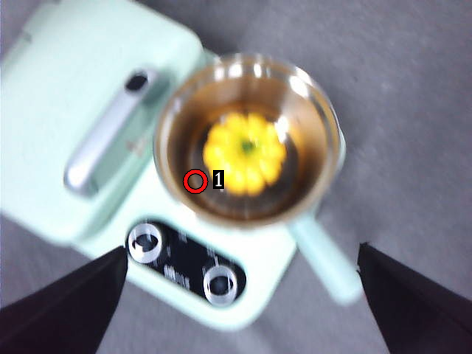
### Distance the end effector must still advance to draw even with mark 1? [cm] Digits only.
18.5

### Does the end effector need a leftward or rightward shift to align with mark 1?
left

